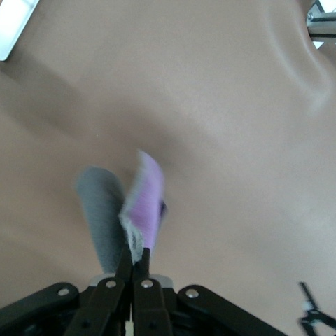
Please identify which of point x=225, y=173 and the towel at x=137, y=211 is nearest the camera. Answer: towel at x=137, y=211
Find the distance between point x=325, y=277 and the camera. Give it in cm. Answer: 101.2
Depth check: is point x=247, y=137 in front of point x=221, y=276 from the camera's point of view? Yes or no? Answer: Yes.
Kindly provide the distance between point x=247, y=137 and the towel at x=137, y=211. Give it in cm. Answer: 53.7
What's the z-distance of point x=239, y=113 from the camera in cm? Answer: 62.7
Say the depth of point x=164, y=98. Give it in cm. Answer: 56.7
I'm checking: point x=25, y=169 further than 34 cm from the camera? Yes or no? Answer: Yes.
